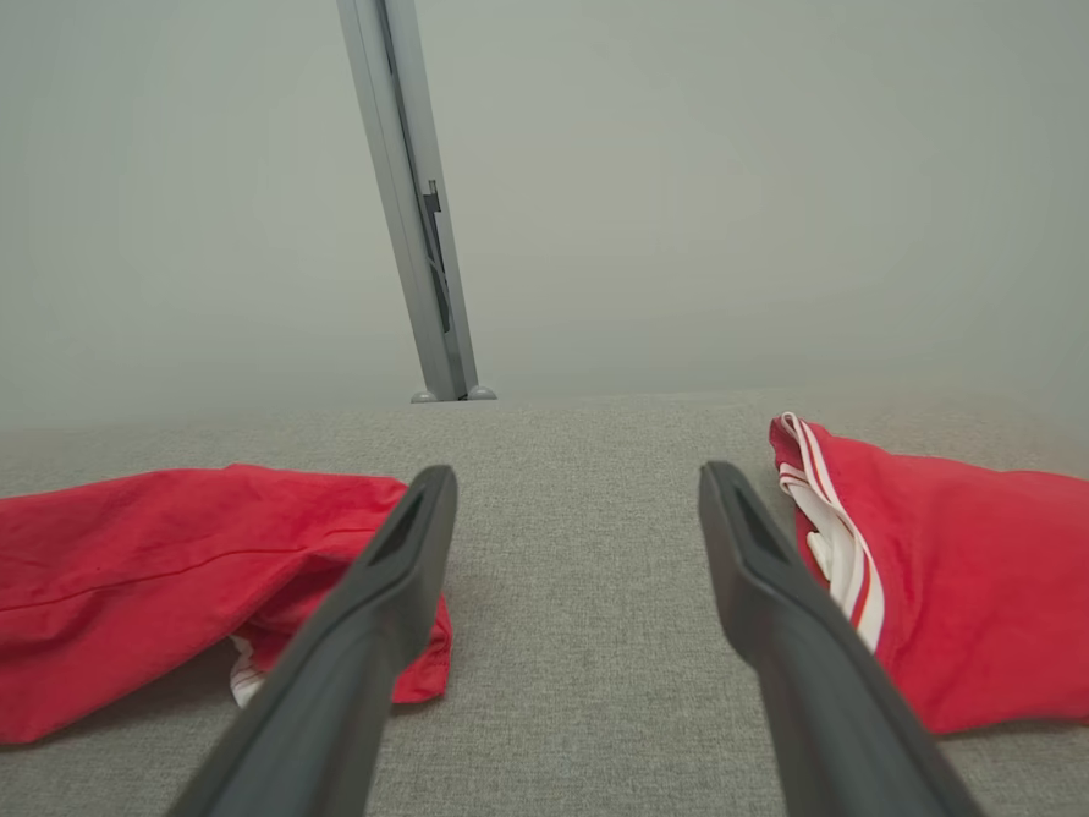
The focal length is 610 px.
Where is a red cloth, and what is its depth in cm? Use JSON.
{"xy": [58, 592], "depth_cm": 24.7}
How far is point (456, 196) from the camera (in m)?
0.696
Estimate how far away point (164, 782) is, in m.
0.225
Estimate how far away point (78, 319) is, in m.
0.802
